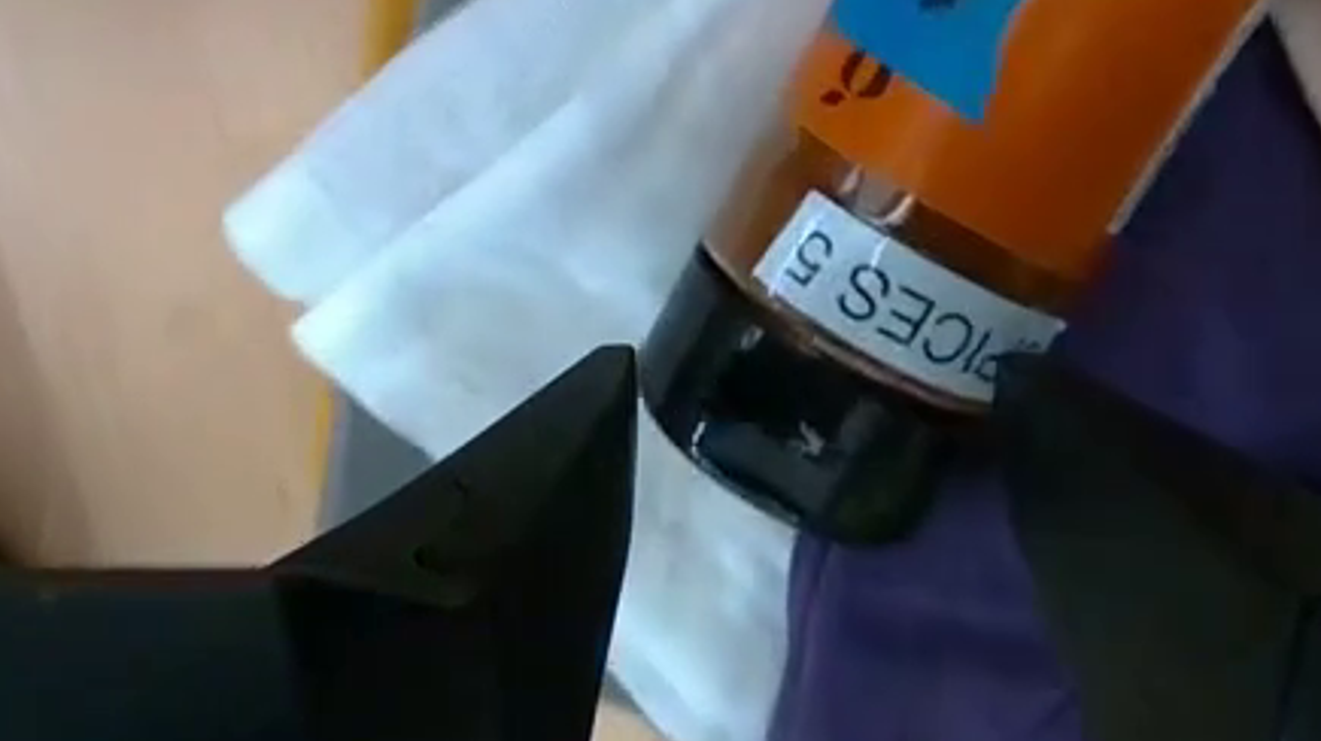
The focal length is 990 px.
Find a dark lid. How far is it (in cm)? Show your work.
Pixel: (809, 438)
Endpoints: (653, 329), (925, 506)
Apparent size = sqrt((925 - 653)**2 + (506 - 329)**2) = 325 px
Actual size ~ 3.9 cm
Depth = focal length * actual size / apparent size = 990 * 3.9 / 325 = 11.9 cm
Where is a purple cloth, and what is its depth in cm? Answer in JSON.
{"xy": [1243, 326], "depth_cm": 13.4}
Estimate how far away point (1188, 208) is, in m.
0.133
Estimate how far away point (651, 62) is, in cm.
13.8
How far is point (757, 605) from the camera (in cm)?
14.9
